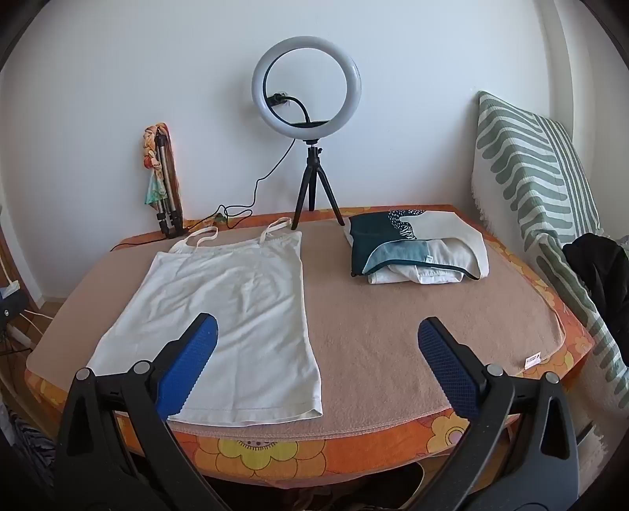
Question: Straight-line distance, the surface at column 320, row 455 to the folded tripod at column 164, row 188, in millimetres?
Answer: Close to 712mm.

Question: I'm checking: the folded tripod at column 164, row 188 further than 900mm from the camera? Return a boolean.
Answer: False

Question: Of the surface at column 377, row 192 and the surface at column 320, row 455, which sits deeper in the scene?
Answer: I'd go with the surface at column 377, row 192.

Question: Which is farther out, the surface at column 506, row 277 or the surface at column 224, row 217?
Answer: The surface at column 224, row 217 sits farther back.

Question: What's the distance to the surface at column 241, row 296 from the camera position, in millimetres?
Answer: 392mm, roughly.

